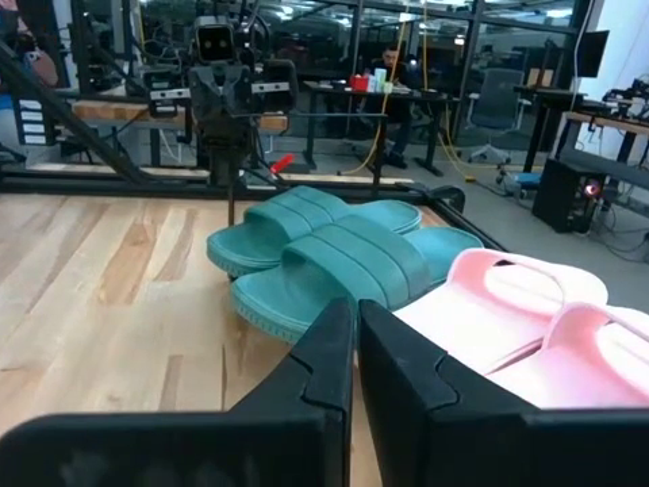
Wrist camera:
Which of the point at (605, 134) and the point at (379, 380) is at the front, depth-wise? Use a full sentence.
Of the point at (605, 134) and the point at (379, 380), the shallower in depth is the point at (379, 380).
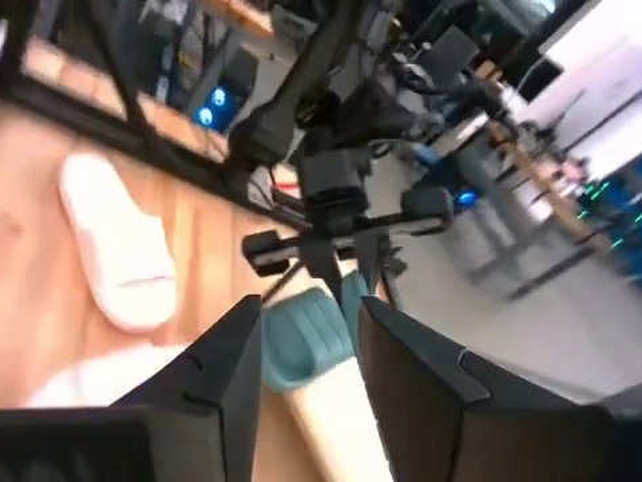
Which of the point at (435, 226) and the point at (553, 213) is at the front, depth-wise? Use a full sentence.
Of the point at (435, 226) and the point at (553, 213), the shallower in depth is the point at (435, 226).
